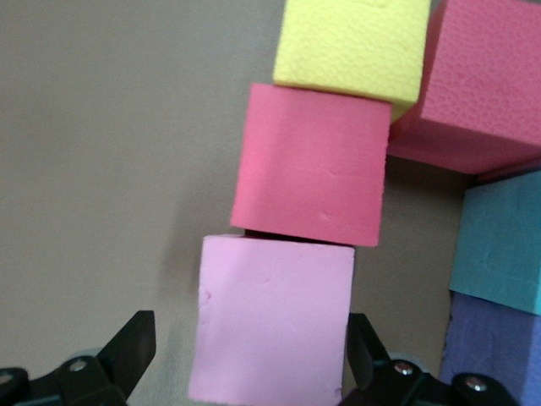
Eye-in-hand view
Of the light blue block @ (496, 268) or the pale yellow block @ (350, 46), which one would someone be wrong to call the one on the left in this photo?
the light blue block
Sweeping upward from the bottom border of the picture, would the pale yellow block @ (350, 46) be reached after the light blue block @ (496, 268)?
yes
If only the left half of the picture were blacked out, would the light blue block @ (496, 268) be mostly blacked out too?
no
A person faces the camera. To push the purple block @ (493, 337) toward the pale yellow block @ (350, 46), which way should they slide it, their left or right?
right
